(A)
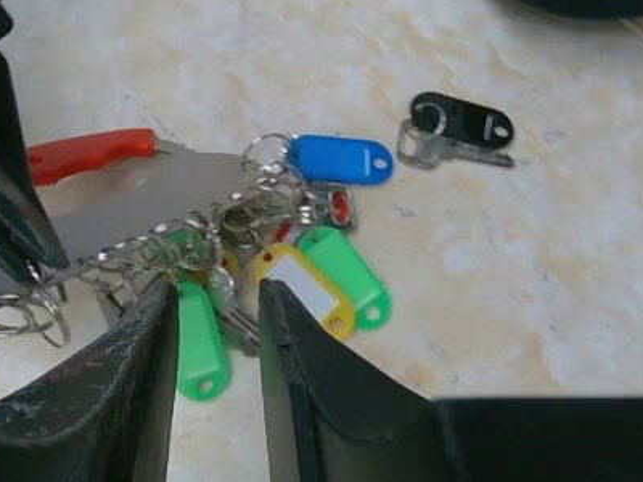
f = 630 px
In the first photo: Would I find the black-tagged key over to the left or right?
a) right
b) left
a
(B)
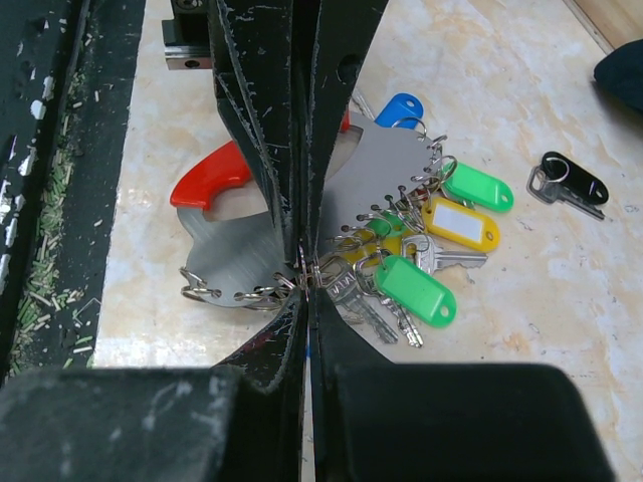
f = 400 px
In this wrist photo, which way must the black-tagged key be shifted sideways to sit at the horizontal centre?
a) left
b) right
a
